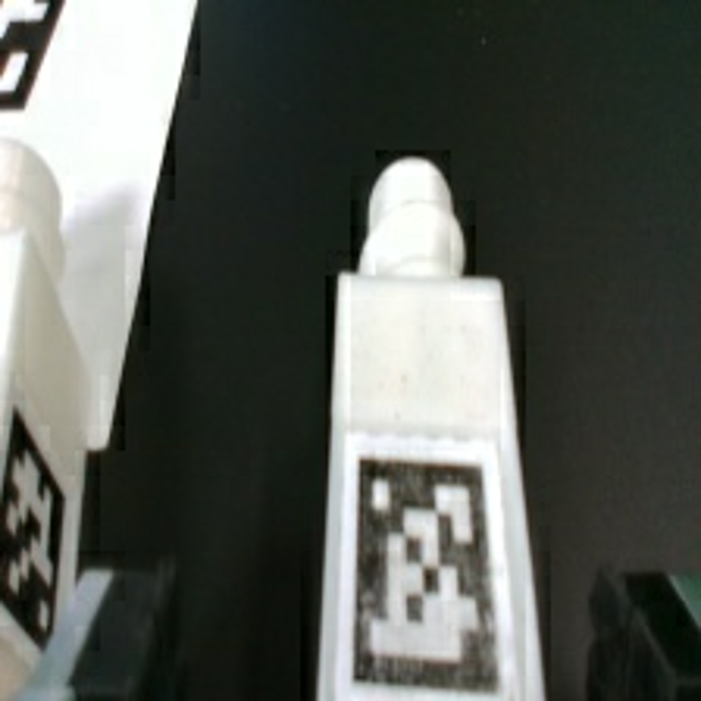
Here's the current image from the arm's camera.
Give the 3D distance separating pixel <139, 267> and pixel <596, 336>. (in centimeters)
I'd say 12 centimeters.
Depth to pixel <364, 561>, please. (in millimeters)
The depth is 69 millimeters.
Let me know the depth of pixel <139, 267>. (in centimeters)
Roughly 13 centimeters from the viewpoint.
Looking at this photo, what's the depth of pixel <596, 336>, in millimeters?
123 millimeters or so.
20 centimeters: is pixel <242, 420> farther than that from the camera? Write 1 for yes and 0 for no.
0
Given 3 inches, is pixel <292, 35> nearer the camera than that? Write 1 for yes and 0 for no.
0
